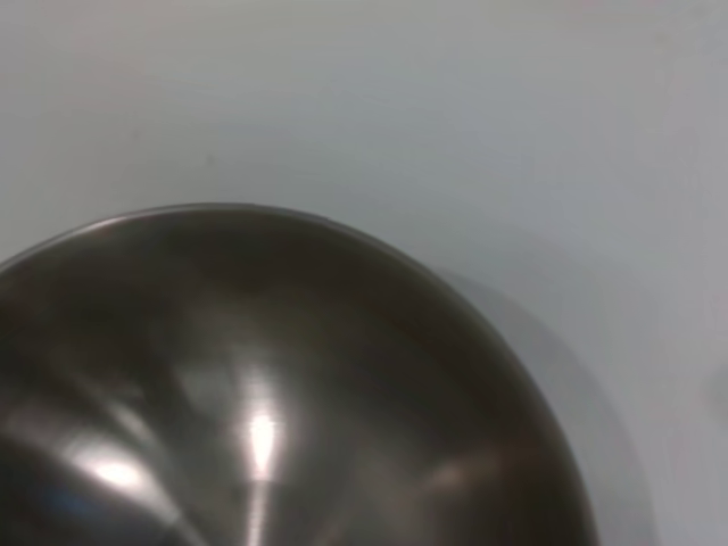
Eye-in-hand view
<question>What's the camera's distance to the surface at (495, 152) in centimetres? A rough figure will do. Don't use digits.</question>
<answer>Thirty-one centimetres.</answer>
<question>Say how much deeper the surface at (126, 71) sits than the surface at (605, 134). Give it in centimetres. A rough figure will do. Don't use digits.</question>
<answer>Five centimetres.</answer>
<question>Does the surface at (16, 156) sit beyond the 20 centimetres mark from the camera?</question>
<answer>Yes.</answer>
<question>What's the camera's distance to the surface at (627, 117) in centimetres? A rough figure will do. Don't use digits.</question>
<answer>Thirty-one centimetres.</answer>
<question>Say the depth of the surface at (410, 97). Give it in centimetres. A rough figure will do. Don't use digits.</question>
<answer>Thirty-three centimetres.</answer>
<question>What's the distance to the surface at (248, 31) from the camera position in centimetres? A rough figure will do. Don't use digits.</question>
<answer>Thirty-six centimetres.</answer>
